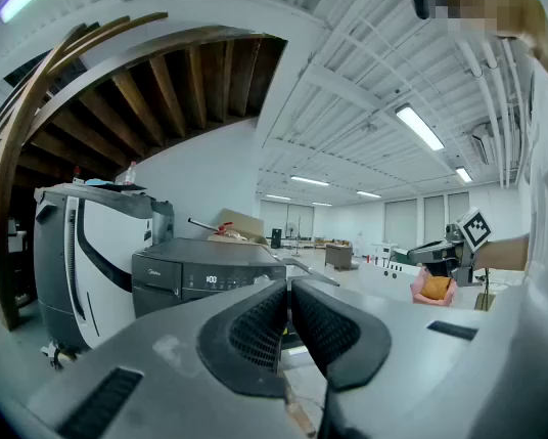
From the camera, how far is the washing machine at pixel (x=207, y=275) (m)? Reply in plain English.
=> I'd estimate 0.50 m.
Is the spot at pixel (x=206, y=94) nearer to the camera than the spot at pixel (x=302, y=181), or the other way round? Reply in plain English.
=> The spot at pixel (x=206, y=94) is nearer the lens.
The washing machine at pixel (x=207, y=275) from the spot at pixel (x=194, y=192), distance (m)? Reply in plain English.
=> Somewhere around 1.52 m.
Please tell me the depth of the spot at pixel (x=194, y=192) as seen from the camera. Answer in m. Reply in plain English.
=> I'd estimate 1.74 m.
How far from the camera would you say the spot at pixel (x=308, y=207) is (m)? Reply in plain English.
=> About 5.92 m from the camera.
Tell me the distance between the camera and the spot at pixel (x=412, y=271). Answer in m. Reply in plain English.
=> 2.14 m.
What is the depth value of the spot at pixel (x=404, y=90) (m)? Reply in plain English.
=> The camera is 1.01 m from the spot at pixel (x=404, y=90).
